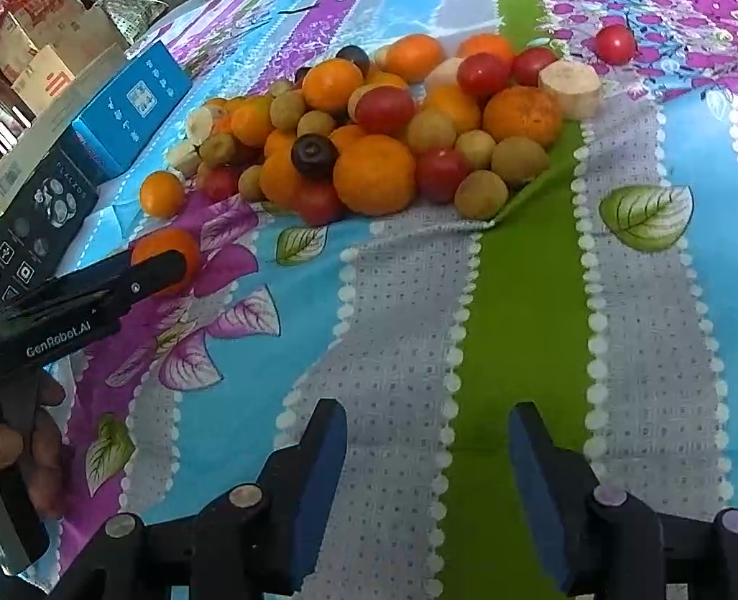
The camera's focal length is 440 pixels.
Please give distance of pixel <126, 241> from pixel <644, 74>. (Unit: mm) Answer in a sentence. They're about 395 millimetres apart.
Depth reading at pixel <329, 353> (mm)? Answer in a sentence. It's 177 millimetres away.
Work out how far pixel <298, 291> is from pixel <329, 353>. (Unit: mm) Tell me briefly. Estimated: 41 millimetres.
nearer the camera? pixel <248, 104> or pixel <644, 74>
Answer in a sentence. The closer one is pixel <644, 74>.
